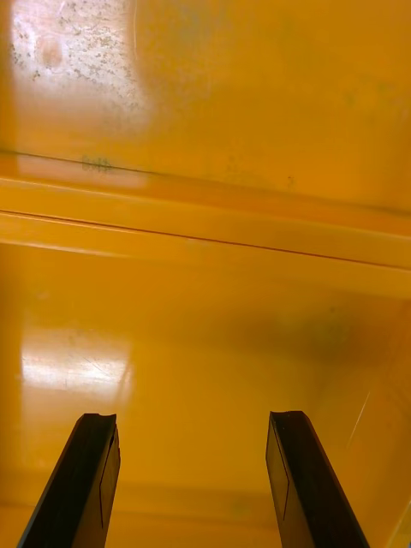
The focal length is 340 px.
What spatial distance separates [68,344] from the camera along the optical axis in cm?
24.7

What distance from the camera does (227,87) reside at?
19.1 centimetres

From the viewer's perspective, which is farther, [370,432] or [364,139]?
[370,432]

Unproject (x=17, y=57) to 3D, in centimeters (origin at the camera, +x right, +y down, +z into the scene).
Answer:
(-10.0, -11.6, 18.5)

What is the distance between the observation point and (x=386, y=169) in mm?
208

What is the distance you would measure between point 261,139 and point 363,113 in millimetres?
61

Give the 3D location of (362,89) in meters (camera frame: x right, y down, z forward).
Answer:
(0.095, -0.102, 0.192)

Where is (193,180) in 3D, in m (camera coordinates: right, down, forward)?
(-0.002, -0.053, 0.208)

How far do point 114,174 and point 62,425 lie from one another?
20.8cm

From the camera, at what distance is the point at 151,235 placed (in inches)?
6.04

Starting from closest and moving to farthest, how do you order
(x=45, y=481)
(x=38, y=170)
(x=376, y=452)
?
(x=38, y=170) < (x=376, y=452) < (x=45, y=481)

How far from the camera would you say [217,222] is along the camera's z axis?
5.98 inches

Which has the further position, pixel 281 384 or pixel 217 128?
pixel 281 384

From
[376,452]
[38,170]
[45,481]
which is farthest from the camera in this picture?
[45,481]

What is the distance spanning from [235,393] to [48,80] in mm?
247

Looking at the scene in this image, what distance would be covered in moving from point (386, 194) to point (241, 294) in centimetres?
11.3

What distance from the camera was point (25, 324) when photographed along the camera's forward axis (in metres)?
0.241

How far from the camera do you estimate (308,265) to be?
0.523 ft

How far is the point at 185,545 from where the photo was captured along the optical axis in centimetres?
31.0

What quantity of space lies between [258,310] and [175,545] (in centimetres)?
24.6

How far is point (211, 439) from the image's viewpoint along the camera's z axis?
0.922 feet

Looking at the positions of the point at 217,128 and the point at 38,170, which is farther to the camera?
the point at 217,128

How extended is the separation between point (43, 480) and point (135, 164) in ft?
0.935
